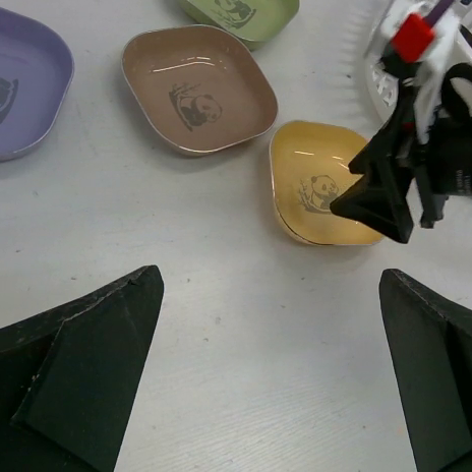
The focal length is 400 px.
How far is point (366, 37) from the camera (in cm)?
58.7
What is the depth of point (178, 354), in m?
0.339
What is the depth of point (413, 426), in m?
0.110
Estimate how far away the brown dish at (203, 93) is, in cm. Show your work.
Physical size: about 13.5 cm
Edge pixels: (170, 30), (232, 146)
Size in the image = sqrt((232 - 170)^2 + (146 - 30)^2) = 132 px
Distance = focal length * physical size / size in the image = 400 * 13.5 / 132 = 40.9 cm
